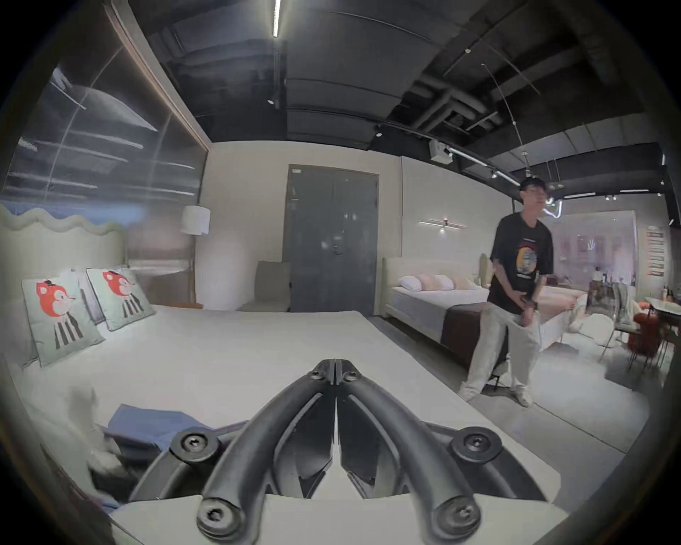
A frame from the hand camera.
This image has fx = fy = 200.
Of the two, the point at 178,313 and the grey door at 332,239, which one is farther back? the grey door at 332,239
